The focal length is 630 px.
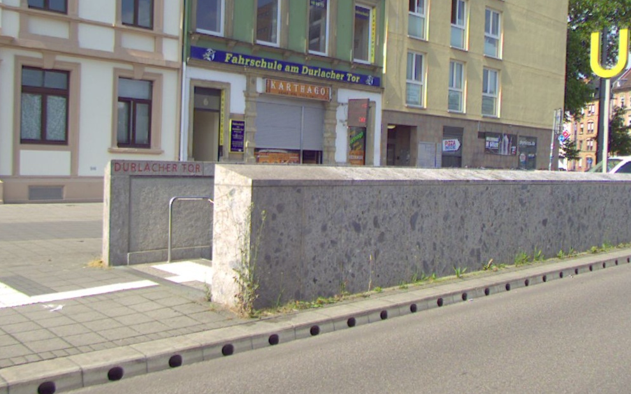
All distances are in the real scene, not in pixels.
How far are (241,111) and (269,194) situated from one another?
14.0m

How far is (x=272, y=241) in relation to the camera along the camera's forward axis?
622 cm

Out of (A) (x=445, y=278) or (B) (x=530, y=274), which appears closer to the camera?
(A) (x=445, y=278)

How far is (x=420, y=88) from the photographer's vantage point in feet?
86.6

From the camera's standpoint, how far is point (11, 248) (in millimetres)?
9087

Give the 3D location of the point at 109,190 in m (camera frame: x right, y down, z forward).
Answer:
(-2.58, -0.08, 7.77)

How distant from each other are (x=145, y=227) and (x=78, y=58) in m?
9.58

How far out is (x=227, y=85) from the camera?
767 inches

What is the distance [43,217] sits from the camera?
13.0m

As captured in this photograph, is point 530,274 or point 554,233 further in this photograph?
point 554,233

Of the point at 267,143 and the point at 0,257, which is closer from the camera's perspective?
the point at 0,257

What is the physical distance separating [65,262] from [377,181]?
13.2 feet

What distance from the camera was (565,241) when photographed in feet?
35.3

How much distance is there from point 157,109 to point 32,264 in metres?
10.4

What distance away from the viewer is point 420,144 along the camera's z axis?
2659cm

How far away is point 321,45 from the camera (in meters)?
22.5

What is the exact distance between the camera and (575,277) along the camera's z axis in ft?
30.5

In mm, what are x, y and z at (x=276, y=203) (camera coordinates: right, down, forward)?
(-394, 58, 6235)

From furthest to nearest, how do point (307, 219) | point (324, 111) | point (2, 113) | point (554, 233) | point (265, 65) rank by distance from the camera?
1. point (324, 111)
2. point (265, 65)
3. point (2, 113)
4. point (554, 233)
5. point (307, 219)

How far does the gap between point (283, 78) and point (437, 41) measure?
8801mm

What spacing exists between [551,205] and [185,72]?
38.1 ft

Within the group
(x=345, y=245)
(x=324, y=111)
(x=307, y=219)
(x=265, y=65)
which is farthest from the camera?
(x=324, y=111)

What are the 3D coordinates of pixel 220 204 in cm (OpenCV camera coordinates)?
(-88, 7, 575)
